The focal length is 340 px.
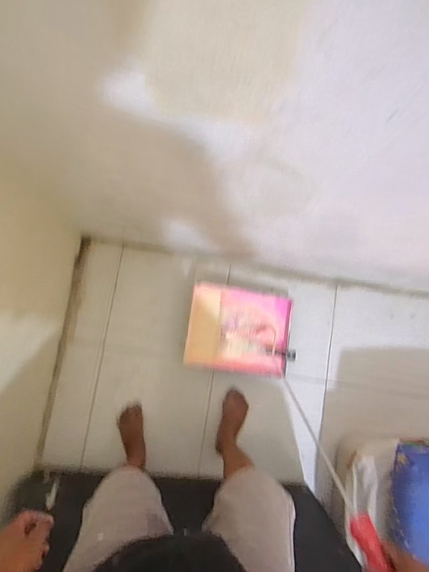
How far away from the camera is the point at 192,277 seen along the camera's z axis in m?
1.246

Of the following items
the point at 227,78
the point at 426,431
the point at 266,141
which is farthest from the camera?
the point at 426,431

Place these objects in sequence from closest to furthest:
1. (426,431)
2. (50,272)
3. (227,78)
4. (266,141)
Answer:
(227,78) < (266,141) < (50,272) < (426,431)

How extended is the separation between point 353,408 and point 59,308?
1.128m

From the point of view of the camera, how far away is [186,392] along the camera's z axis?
120.9 centimetres

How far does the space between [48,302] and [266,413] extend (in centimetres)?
82.6

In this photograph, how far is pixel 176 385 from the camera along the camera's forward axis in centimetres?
121.7

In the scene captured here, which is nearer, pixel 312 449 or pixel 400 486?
pixel 400 486

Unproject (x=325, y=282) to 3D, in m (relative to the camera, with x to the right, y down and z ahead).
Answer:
(0.416, -0.012, 1.258)

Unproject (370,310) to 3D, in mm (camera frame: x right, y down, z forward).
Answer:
(590, 91, 1268)

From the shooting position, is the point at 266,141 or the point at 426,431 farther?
the point at 426,431

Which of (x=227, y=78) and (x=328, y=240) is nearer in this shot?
(x=227, y=78)

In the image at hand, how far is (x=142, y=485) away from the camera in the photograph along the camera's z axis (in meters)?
0.650

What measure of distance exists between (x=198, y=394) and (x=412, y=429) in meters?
0.766

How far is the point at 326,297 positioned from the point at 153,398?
2.408 ft

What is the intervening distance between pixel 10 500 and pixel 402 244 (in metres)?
1.532

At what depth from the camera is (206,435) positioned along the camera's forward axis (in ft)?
3.883

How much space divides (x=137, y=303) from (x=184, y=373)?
31.1cm

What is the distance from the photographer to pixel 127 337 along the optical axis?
4.066 feet

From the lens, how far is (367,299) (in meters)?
1.267

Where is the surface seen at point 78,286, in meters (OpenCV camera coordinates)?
(-0.511, 0.001, 1.268)

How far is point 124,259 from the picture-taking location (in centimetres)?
125.1

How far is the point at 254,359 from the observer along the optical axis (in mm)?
1188
